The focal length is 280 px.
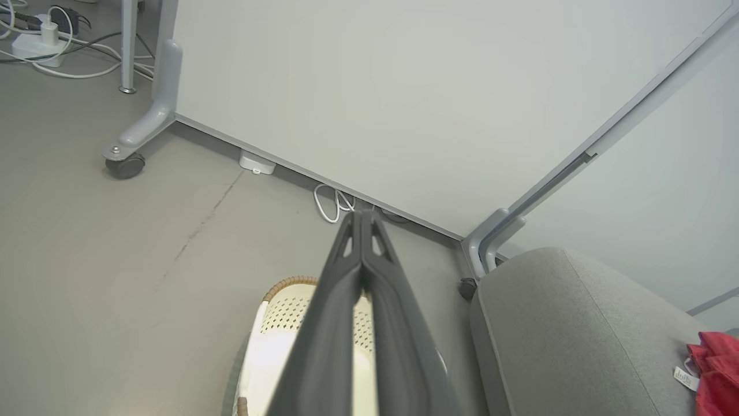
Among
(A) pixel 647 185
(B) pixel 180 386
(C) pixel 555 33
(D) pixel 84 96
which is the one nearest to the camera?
(B) pixel 180 386

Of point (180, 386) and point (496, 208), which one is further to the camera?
point (496, 208)

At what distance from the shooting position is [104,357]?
0.371 meters

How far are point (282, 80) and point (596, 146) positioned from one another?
800mm

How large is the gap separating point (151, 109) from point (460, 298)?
0.938 m

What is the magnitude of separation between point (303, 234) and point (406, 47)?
485 mm

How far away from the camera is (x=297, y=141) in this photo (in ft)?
2.331

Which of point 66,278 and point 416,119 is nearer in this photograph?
point 66,278

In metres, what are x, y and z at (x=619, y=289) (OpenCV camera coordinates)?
(0.488, 0.172, 0.530)

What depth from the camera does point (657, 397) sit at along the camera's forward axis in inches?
14.23

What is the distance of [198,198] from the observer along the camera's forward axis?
24.48 inches

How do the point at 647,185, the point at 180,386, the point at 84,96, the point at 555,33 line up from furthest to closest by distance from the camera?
the point at 647,185 > the point at 84,96 > the point at 555,33 > the point at 180,386

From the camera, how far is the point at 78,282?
1.352 feet

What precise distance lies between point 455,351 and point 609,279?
371 millimetres

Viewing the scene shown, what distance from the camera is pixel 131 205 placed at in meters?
0.536

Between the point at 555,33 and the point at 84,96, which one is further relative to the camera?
the point at 84,96

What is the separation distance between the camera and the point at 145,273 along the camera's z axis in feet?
1.543

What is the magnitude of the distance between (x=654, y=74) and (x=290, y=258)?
92.4 centimetres

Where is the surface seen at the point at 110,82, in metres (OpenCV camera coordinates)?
(-0.703, -0.321, 0.729)

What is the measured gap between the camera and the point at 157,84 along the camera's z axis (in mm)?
608

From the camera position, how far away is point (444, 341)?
69.2 cm

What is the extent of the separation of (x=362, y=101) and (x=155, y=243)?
0.508 m

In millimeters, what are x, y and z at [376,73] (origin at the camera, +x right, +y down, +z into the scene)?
(15, -275, 607)
